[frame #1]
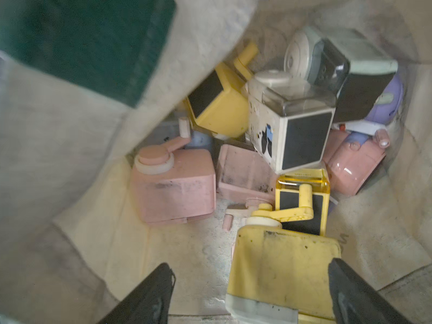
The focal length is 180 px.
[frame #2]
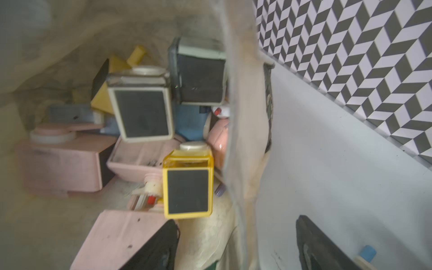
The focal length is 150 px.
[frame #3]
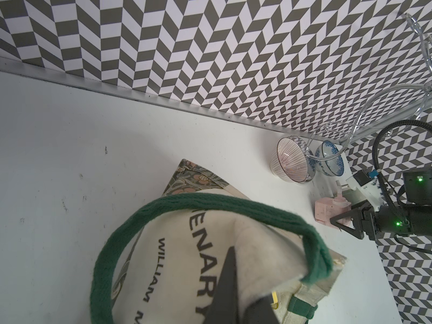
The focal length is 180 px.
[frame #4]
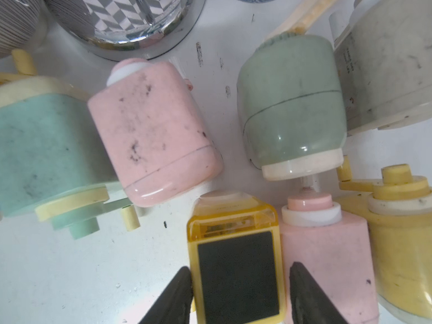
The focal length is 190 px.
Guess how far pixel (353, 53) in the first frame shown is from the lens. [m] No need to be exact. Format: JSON {"estimate_m": 0.13}
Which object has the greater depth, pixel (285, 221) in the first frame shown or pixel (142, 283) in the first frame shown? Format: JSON {"estimate": "pixel (285, 221) in the first frame shown"}
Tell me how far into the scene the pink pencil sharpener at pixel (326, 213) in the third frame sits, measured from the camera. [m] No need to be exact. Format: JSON {"estimate_m": 0.49}
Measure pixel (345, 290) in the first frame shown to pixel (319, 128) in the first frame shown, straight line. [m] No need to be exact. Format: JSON {"estimate_m": 0.10}
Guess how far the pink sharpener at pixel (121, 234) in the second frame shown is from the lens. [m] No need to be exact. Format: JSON {"estimate_m": 0.14}
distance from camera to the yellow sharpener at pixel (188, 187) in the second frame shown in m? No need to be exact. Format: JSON {"estimate_m": 0.14}
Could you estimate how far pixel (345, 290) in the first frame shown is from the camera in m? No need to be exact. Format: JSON {"estimate_m": 0.07}
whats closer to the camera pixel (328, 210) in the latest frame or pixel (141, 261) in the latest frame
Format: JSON {"estimate": "pixel (328, 210) in the latest frame"}
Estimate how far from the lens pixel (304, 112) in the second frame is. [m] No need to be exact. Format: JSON {"estimate_m": 0.32}
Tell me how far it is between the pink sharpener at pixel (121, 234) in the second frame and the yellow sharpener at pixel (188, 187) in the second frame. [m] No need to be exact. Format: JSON {"estimate_m": 0.08}
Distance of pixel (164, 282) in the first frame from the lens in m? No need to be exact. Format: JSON {"estimate_m": 0.10}
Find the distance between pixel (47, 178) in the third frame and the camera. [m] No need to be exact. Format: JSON {"estimate_m": 0.25}
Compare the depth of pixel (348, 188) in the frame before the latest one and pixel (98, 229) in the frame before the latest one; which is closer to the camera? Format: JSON {"estimate": "pixel (98, 229) in the frame before the latest one"}
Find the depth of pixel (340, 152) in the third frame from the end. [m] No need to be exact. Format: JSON {"estimate_m": 0.28}
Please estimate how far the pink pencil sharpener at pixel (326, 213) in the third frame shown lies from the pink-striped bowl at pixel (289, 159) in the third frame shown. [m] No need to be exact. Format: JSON {"estimate_m": 0.17}
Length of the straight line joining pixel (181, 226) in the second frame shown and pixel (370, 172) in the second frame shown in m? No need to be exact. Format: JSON {"estimate_m": 0.32}
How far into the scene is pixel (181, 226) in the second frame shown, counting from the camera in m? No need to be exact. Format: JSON {"estimate_m": 0.19}
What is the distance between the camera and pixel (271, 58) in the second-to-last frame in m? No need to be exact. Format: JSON {"estimate_m": 0.39}
